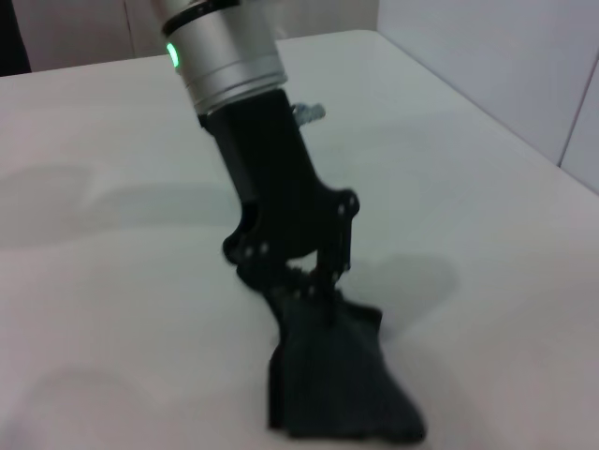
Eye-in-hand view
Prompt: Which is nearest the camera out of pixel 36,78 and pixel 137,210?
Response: pixel 137,210

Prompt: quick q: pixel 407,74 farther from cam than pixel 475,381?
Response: yes

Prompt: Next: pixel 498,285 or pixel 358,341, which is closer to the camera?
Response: pixel 358,341

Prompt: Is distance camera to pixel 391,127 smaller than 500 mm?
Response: no

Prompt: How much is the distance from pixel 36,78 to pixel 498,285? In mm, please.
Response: 578

